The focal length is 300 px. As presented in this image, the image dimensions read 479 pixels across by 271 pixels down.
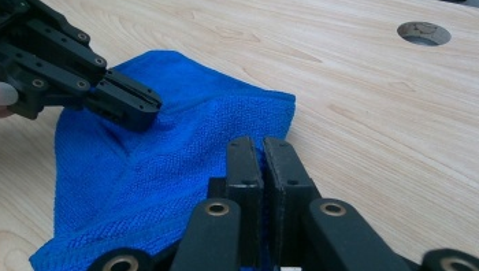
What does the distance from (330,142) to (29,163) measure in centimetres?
23.1

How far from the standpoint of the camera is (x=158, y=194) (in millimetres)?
180

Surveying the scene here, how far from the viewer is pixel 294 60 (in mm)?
294

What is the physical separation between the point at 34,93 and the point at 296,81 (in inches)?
7.93

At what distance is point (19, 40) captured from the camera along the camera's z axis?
19.0 centimetres

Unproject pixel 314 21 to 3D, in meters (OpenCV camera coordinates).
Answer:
(0.085, -0.131, 0.345)

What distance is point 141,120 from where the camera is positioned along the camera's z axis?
0.211 meters

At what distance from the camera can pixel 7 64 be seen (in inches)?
6.55

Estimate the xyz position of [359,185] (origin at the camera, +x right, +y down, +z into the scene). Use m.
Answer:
(0.078, 0.033, 0.196)

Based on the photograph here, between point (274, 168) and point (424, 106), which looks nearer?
point (274, 168)

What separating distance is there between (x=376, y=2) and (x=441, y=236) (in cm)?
30.1

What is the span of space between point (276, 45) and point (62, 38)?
0.198 m

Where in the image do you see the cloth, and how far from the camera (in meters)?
(146, 177), 0.189 meters

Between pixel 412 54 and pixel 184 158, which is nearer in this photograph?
pixel 184 158

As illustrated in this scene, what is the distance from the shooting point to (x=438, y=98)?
247mm

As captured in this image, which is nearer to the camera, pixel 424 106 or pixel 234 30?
pixel 424 106

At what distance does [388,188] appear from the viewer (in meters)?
0.194

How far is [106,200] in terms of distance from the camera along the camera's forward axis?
185 millimetres
